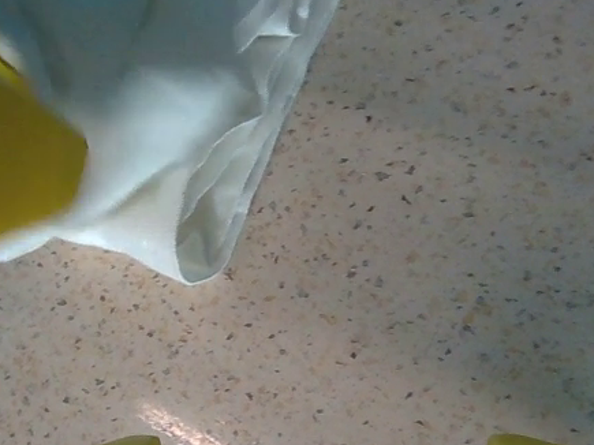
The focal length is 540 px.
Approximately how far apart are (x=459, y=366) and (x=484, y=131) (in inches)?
2.95

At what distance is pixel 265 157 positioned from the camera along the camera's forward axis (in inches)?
7.72

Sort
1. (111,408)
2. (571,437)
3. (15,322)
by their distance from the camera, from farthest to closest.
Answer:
(15,322)
(111,408)
(571,437)

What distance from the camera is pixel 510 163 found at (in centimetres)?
16.7

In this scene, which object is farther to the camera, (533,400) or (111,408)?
(111,408)

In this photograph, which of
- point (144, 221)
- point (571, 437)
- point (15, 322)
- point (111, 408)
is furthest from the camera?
point (15, 322)

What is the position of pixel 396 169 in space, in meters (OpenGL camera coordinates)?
(0.033, 0.017, -0.179)

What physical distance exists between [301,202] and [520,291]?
78 mm

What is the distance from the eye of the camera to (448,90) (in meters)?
0.18

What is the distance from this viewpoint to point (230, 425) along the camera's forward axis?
184mm

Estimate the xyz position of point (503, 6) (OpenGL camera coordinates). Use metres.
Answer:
(0.067, 0.070, -0.177)

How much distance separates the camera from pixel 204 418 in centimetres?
18.8

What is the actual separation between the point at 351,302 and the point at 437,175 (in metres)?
0.05

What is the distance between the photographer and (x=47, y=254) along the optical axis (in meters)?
0.23

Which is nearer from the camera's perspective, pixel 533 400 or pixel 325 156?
pixel 533 400

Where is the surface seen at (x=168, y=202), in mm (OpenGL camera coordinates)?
(-40, 6, -172)

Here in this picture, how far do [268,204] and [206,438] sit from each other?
0.285 ft

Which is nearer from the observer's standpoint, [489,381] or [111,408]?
[489,381]

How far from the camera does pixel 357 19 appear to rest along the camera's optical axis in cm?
19.5

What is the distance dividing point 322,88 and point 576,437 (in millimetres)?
139

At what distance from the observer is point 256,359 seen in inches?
7.29

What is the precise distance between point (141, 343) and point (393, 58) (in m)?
0.14

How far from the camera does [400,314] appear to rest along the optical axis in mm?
170
